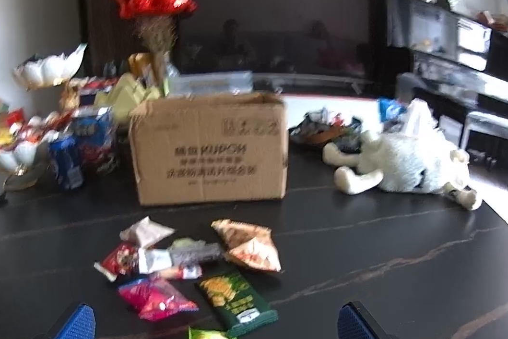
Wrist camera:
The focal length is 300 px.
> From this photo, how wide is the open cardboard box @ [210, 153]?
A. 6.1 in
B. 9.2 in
B
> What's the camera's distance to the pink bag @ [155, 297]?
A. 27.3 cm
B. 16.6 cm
A
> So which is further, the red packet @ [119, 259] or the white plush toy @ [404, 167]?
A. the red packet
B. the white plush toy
B
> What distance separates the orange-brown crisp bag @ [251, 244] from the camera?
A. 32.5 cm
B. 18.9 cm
A
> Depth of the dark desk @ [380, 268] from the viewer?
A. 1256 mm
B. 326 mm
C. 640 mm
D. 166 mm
B
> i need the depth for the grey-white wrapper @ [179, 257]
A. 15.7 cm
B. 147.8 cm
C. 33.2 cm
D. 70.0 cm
C
